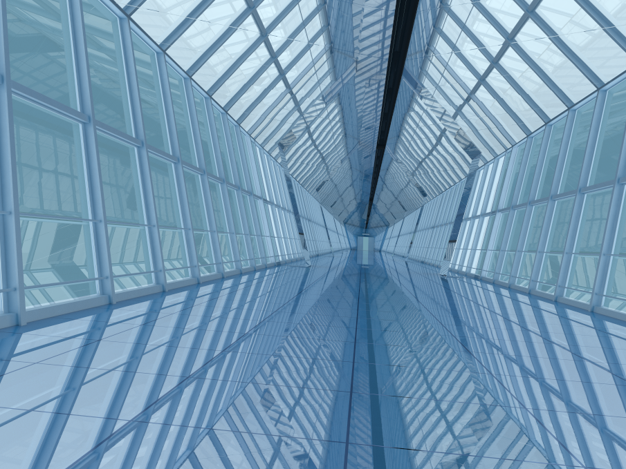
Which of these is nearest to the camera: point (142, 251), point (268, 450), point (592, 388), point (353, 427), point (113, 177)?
point (268, 450)

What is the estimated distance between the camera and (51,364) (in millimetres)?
4166

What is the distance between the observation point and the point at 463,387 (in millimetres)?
4371

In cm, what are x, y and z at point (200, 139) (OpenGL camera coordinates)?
(-262, 212, -1362)

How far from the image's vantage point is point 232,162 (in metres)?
17.7

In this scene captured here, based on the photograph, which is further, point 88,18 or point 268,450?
point 88,18

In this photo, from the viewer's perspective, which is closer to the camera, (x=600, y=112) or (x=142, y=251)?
(x=600, y=112)

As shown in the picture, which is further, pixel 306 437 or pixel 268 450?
pixel 306 437

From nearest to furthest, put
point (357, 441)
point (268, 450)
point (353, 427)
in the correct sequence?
1. point (268, 450)
2. point (357, 441)
3. point (353, 427)

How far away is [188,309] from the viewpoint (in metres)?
7.56

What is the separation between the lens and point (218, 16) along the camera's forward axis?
8.51 m

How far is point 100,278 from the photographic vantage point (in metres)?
7.40

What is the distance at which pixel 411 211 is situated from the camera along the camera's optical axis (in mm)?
59559

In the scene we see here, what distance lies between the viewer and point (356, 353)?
211 inches

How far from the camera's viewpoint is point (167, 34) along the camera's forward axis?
33.8ft

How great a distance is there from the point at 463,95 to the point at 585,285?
18869 millimetres

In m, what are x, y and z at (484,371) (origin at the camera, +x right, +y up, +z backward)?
(1.27, -0.96, -4.94)

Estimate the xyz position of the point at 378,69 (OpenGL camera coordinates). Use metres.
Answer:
(1.08, 2.60, -9.29)

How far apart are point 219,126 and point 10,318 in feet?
90.5

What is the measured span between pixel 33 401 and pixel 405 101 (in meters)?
9.43

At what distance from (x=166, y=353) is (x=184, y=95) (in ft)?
94.4

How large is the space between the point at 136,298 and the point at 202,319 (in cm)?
193

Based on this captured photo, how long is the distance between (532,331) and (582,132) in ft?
89.5
